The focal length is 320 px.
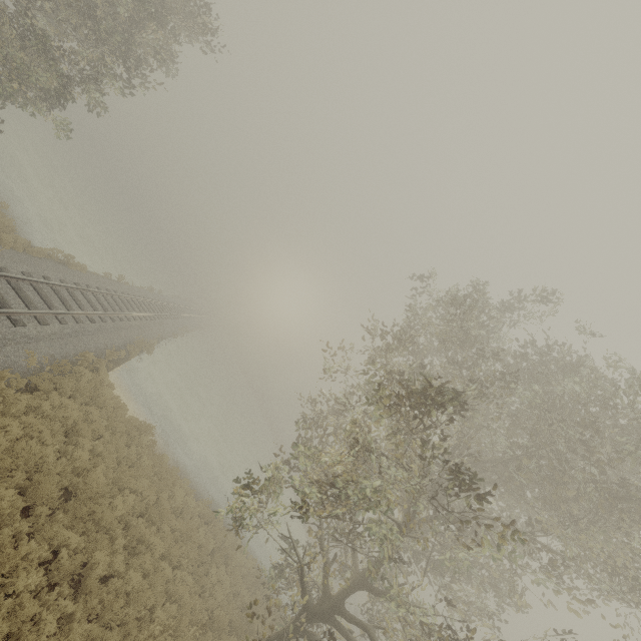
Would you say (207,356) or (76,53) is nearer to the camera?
(76,53)

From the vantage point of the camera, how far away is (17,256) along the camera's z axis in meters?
13.5

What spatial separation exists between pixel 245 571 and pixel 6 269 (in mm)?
16782

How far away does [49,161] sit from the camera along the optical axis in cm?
3241

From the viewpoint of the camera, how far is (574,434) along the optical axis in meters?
8.74

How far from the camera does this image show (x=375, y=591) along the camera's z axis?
10086 mm

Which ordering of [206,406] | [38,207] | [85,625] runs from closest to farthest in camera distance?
[85,625] → [38,207] → [206,406]

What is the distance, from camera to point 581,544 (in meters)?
7.95

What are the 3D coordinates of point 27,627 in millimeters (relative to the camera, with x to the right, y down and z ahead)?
(-5534, 5799, 6055)

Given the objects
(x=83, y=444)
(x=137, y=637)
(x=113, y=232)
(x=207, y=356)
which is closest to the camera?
(x=137, y=637)

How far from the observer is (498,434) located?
39.7ft

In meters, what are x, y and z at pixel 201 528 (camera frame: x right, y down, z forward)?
(-5.17, 9.05, 13.95)

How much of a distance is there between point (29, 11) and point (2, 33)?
137cm

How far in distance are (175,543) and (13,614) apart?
7.01 m

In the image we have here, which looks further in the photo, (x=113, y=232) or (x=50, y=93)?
(x=113, y=232)

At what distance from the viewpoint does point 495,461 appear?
11680 mm

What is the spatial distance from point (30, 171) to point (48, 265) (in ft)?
51.6

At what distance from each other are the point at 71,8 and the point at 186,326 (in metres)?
33.3

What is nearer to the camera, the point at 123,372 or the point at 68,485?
the point at 68,485
